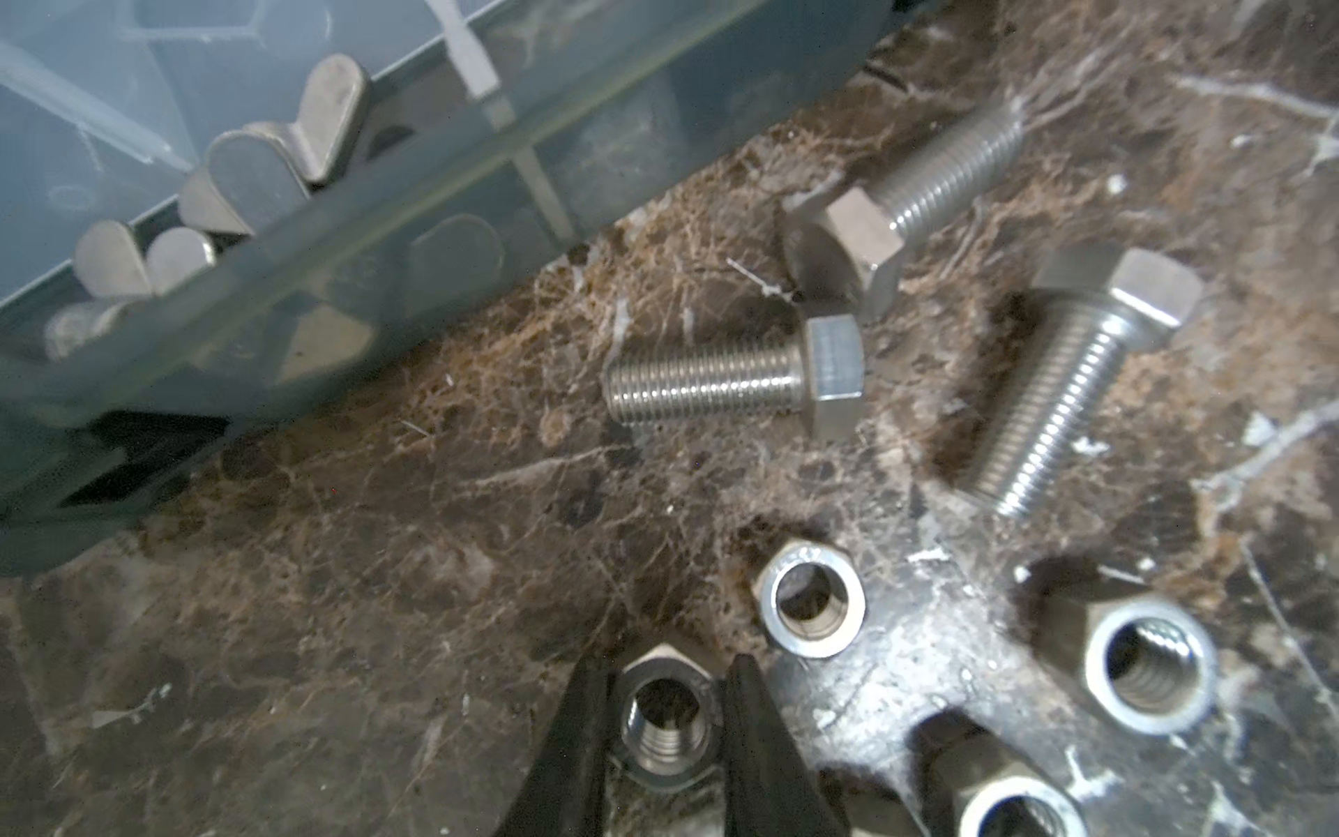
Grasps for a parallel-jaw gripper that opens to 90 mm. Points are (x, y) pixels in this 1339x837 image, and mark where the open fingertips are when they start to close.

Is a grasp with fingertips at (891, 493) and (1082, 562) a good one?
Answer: No

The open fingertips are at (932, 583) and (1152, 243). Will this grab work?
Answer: Yes

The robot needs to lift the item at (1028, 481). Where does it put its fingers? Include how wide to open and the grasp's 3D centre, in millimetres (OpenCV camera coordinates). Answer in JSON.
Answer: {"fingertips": [[936, 363], [1128, 431]], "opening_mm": 40, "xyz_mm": [77, -4, 99]}

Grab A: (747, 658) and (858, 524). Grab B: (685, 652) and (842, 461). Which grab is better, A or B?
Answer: A

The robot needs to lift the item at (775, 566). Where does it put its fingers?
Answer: [[727, 661], [877, 518]]

